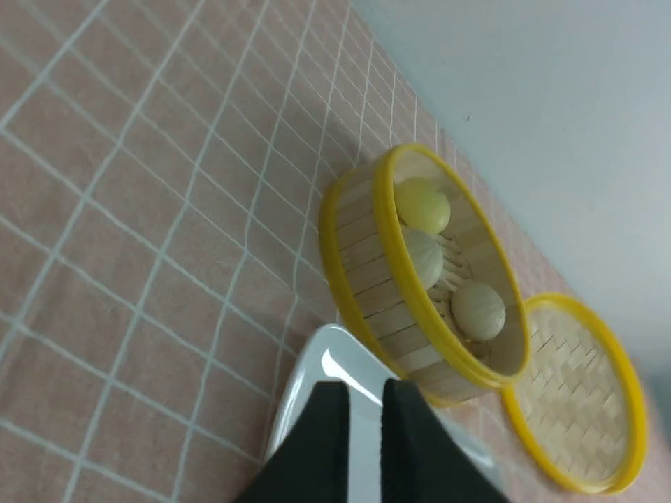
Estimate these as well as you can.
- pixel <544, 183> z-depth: 93 centimetres
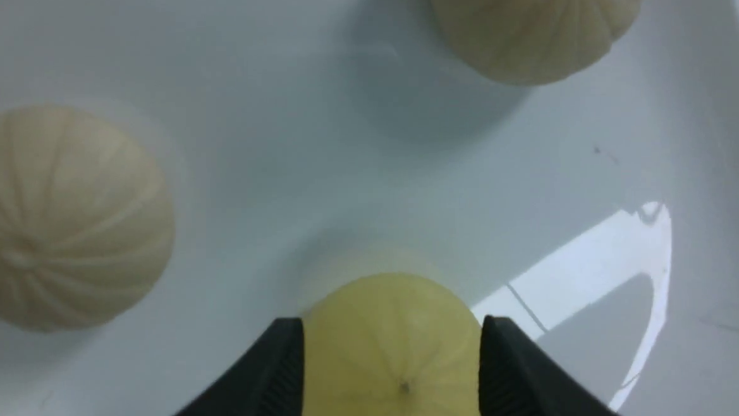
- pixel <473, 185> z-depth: 17 centimetres
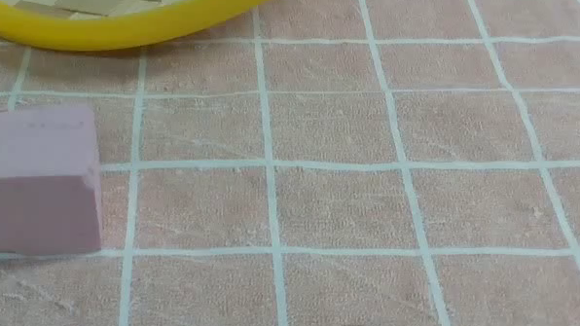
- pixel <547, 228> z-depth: 31 centimetres
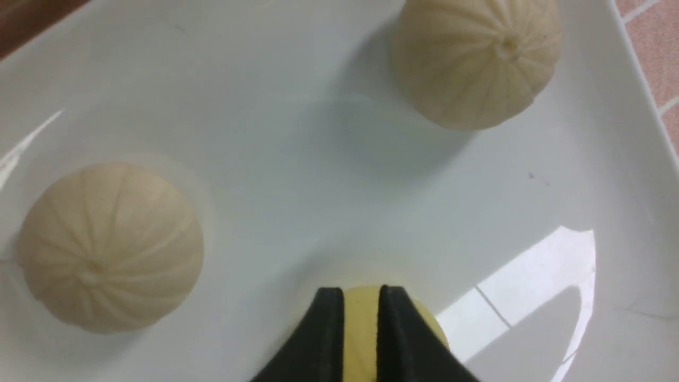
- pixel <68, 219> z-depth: 13 centimetres
